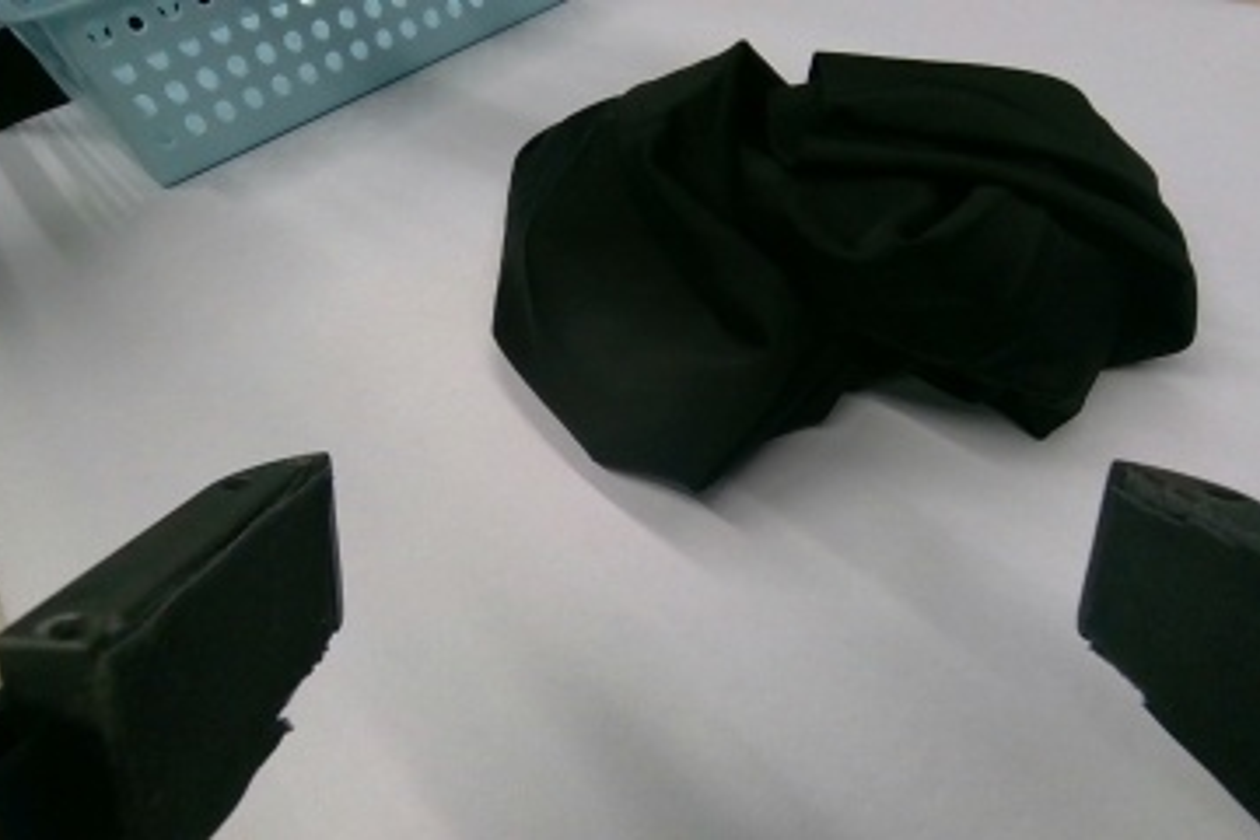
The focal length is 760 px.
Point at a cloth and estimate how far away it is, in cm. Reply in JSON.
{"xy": [838, 246], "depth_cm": 18.1}
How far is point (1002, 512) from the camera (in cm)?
18.1
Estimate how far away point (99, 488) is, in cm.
23.7
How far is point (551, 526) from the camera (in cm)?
20.0
